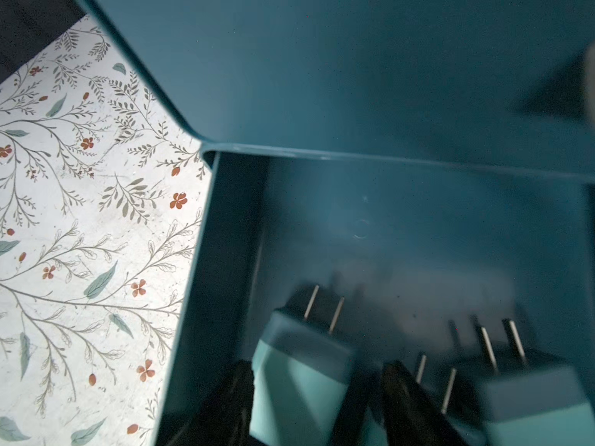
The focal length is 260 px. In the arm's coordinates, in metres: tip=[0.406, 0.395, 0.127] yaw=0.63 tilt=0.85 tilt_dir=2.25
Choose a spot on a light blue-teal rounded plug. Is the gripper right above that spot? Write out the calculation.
Light blue-teal rounded plug: at (302, 383)
Spot straight below the gripper: (324, 373)
Gap right in the image ≈ -0.007 m
Gap up in the image ≈ -0.003 m
Image right, in the arm's axes = (cos(yaw), sin(yaw)) = (cos(0.63), sin(0.63)) = (0.808, 0.589)
Image up, in the arm's axes = (-sin(yaw), cos(yaw)) = (-0.589, 0.808)
Move = gap right × image right + gap up × image up = -0.007 × (0.808, 0.589) + (-0.003) × (-0.589, 0.808) = (-0.004, -0.007) m
Goal = tip + move = (0.406, 0.395) + (-0.004, -0.007) = (0.402, 0.388) m
Length of the move = √((-0.004)² + (-0.007)²) = 0.008 m
Lined up (within 0.02 m)? 0.008 < 0.02, so yes
